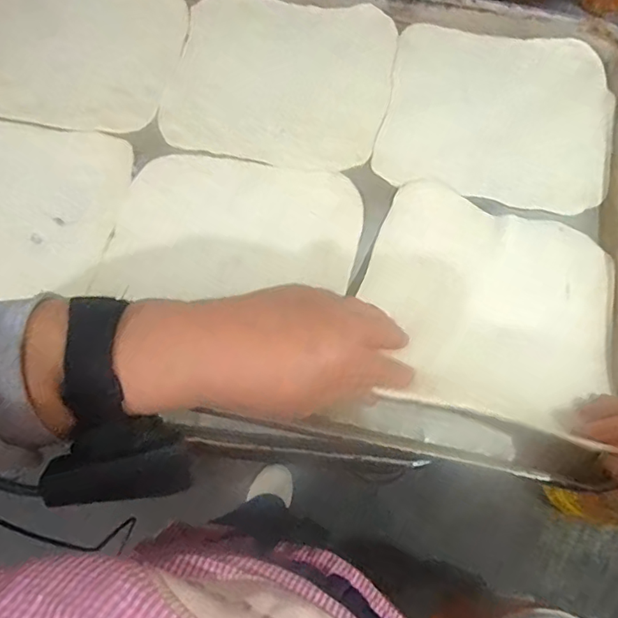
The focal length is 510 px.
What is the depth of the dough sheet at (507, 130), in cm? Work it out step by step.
Opposite edges: (388, 101), (612, 132)
Physical size ≈ 19.4 cm
Apparent size = √((612 - 388)² + (132 - 101)²) = 226 px
Distance from the camera = focal length · physical size / apparent size = 510 · 19.4 / 226 = 43.8 cm
